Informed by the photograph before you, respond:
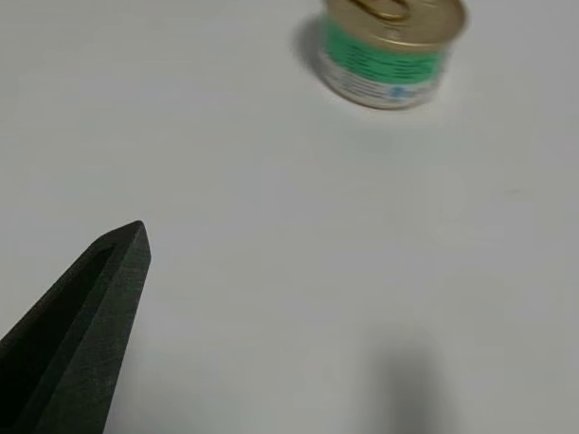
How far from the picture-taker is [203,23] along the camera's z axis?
1.082 ft

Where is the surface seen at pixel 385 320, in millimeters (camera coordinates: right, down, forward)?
(35, 37, 218)

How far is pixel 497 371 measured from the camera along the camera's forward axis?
0.210 m

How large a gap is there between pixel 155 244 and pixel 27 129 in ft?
0.261

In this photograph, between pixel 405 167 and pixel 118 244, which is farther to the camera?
pixel 405 167

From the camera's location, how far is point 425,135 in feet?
0.966

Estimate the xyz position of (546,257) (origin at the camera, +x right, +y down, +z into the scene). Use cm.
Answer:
(10.7, 1.7, 25.0)

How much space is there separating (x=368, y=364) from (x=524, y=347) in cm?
6.1

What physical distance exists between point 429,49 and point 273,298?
5.39 inches

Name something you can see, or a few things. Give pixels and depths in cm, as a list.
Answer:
- small tin can (391, 36): 27.6 cm

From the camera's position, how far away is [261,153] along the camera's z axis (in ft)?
0.884

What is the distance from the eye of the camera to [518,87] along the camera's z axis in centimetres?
33.1

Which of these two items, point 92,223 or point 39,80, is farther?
point 39,80

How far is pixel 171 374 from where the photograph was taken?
19.4 cm

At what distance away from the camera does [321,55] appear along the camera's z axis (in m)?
0.305

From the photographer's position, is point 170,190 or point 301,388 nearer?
point 301,388

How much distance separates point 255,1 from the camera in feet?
1.152

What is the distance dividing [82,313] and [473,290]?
0.170 metres
